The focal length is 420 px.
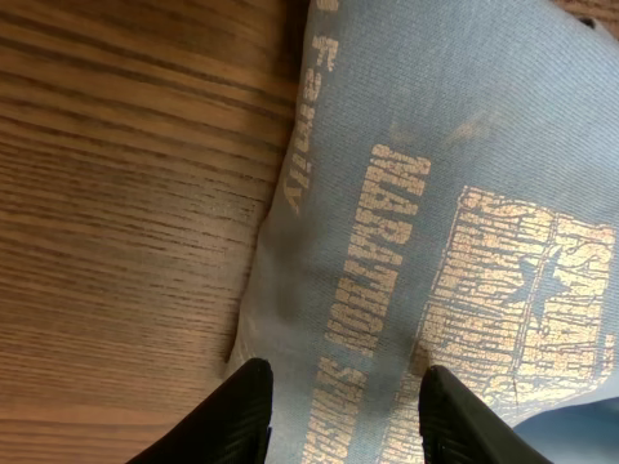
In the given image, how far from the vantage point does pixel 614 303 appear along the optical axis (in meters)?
0.124

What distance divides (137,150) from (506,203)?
109mm

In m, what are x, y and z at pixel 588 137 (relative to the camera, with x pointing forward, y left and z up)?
(0.111, -0.079, 0.027)

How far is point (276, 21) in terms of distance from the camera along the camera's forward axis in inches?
4.49

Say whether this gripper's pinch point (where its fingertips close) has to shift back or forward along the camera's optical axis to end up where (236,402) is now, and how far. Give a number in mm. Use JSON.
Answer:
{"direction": "back", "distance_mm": 22}

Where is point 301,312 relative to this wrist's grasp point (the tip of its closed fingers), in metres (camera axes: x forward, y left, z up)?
(0.026, 0.010, 0.011)

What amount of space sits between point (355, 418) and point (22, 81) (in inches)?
5.16

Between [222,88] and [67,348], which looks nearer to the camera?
[222,88]

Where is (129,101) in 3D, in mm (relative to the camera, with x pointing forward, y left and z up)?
(125, 51, 37)

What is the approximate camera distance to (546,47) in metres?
0.102

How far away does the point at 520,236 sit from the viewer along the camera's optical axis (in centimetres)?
11.1

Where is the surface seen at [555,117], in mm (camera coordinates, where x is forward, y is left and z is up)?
(108, -67, 31)

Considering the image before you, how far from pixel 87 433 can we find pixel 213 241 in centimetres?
12.8

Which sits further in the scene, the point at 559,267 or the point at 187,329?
the point at 187,329

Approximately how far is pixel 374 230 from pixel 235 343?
8.3 cm

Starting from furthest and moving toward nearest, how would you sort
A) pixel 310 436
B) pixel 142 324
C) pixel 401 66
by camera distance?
pixel 142 324
pixel 310 436
pixel 401 66

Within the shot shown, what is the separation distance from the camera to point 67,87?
0.122m

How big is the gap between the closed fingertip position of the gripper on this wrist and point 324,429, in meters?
0.035

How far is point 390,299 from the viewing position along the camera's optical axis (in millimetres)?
113

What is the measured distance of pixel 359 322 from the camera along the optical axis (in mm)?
115

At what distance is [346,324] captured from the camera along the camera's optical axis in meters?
0.116

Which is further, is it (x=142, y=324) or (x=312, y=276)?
(x=142, y=324)

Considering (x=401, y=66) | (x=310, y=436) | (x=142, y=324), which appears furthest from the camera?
(x=142, y=324)

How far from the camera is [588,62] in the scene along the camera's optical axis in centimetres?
10.5

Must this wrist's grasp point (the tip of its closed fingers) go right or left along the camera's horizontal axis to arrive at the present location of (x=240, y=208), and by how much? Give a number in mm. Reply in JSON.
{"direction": "left", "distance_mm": 31}

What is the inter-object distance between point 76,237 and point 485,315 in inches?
5.27

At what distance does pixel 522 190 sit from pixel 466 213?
0.059ft
